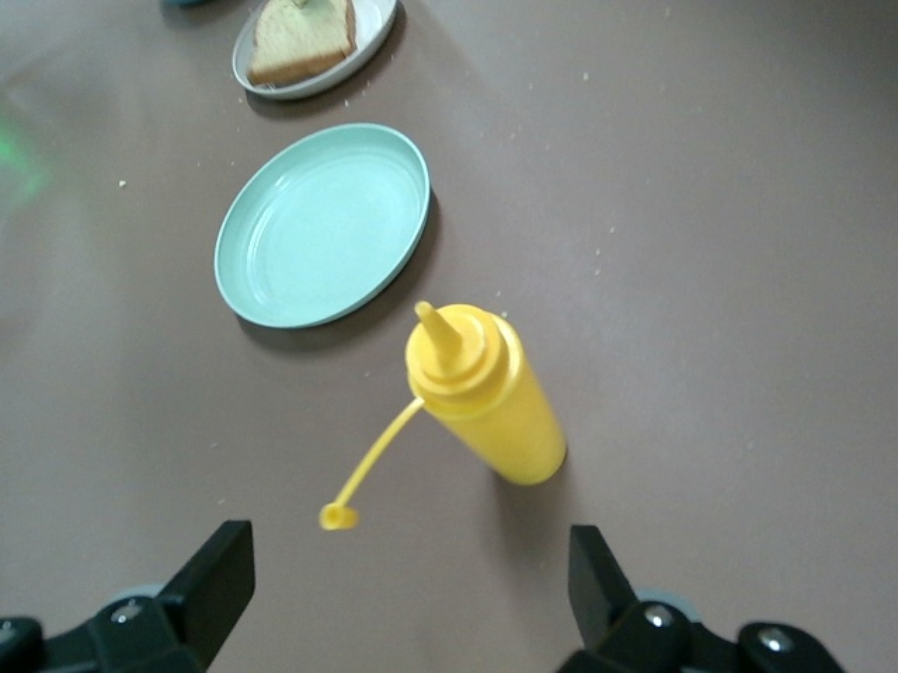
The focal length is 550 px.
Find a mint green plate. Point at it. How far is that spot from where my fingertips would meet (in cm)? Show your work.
Where the fingertips would meet: at (416, 536), depth ≈ 16.4 cm
Mint green plate: at (323, 227), depth ≈ 46.4 cm
Ahead = object depth − fingertip depth = 46.4 − 16.4 = 30.0 cm
Right of the fingertips ≈ -10.0 cm
Down from the fingertips ≈ -15.5 cm
Distance = √(ahead² + right² + down²) = √(30.0² + (-10.0)² + (-15.5)²) = 35.2 cm
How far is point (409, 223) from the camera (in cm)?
42.9
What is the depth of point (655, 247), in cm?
35.8
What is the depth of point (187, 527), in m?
0.386
